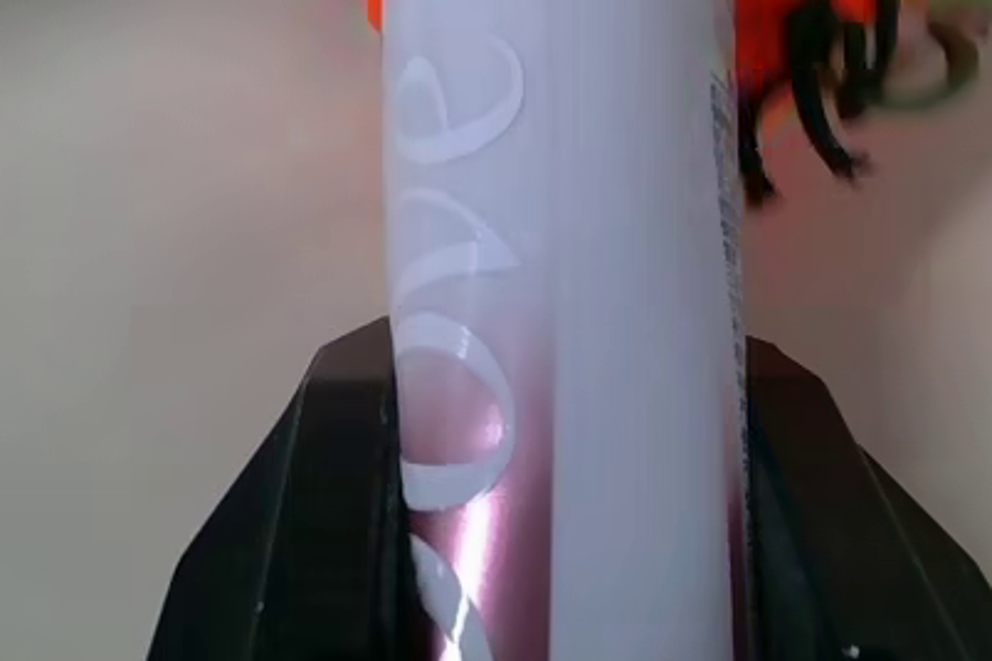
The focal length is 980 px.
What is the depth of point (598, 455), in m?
0.061
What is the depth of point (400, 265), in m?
0.074
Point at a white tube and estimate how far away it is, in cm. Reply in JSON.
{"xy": [563, 203], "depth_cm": 6.7}
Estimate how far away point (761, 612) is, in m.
0.065
